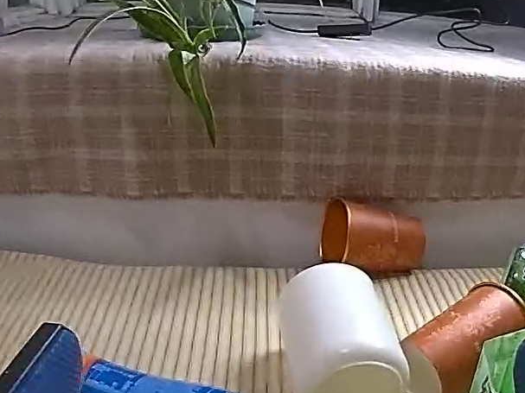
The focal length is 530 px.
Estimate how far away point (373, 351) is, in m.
0.291
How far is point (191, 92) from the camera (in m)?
0.386
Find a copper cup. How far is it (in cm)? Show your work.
Position in the image: (369, 238)
Endpoints: (322, 227), (422, 253)
Span in the image = sqrt((422 - 322)^2 + (253 - 227)^2) = 103 px
Actual span ≈ 10.0 cm
Distance from the camera = focal length * actual span / span in the image = 530 * 10.0 / 103 = 51.5 cm
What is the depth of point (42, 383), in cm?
8.8
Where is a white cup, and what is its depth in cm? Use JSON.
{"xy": [345, 363], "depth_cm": 28.6}
